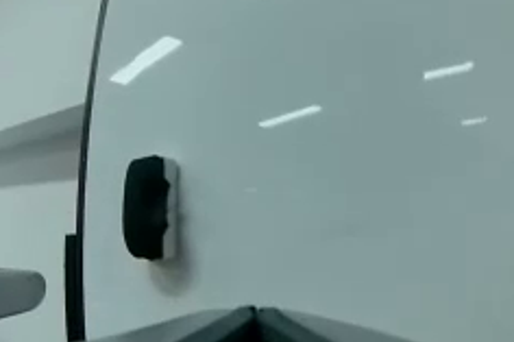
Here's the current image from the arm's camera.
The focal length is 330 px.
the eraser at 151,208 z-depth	33 cm
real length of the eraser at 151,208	11 cm
